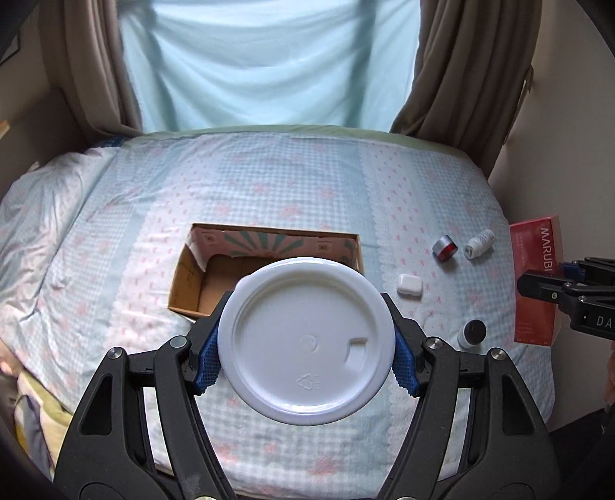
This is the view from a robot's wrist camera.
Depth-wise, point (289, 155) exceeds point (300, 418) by 621 mm.
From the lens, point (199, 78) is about 805 mm away.
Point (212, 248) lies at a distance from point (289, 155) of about 375 mm.
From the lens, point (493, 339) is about 374 mm away.
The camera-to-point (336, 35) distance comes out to 669 mm.
